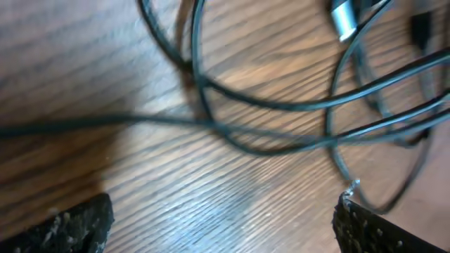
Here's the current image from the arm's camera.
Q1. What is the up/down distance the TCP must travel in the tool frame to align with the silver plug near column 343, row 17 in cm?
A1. 7.2 up

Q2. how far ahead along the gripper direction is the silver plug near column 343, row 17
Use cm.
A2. 10.0

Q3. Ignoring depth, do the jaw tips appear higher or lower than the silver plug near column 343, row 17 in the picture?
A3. lower

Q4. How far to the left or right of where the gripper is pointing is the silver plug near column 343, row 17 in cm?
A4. 8.0 to the right

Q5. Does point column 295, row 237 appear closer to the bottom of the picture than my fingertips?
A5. yes

